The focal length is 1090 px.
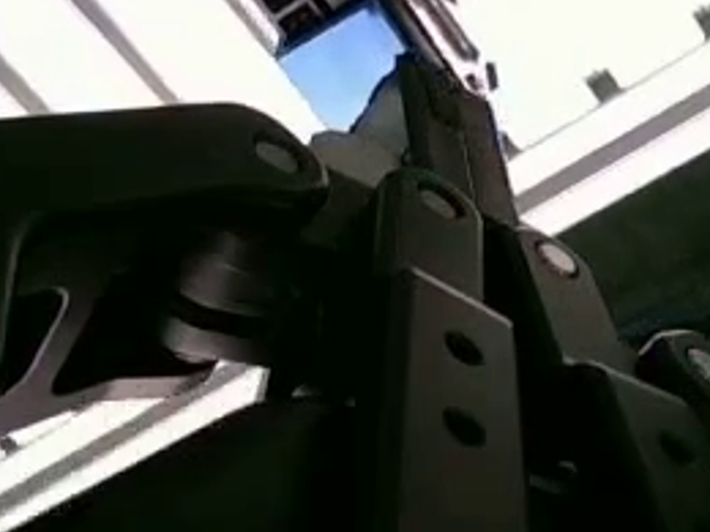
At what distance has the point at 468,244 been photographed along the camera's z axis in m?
0.122

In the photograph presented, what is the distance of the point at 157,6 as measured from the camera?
13.40 inches

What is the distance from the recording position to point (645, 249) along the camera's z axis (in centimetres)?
133.6

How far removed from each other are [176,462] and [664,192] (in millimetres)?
1270

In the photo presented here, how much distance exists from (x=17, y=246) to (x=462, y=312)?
4.1cm

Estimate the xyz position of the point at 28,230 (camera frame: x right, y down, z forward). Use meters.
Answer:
(-0.028, -0.003, 0.093)

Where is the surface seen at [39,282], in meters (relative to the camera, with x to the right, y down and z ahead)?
(-0.029, 0.001, 0.098)

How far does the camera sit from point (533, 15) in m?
0.341

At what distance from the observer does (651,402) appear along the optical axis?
105 mm

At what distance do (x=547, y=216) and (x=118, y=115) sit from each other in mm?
291

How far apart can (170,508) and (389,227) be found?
0.156 ft

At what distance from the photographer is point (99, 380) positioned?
11.1 cm

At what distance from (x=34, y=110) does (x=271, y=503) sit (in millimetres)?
307

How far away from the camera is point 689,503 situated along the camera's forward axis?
9.2cm

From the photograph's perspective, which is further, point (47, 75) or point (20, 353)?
point (47, 75)

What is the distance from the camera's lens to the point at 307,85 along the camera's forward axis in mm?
184

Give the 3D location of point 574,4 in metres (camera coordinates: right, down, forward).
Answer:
(0.070, -0.083, 0.338)

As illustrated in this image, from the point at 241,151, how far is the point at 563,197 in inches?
10.96

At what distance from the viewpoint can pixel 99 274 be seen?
10.4cm
